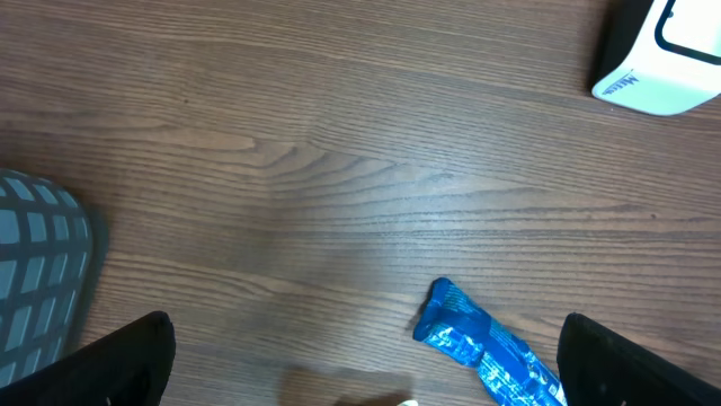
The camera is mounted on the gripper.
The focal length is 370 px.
distance from fingertips to the blue packet ... 242 mm.
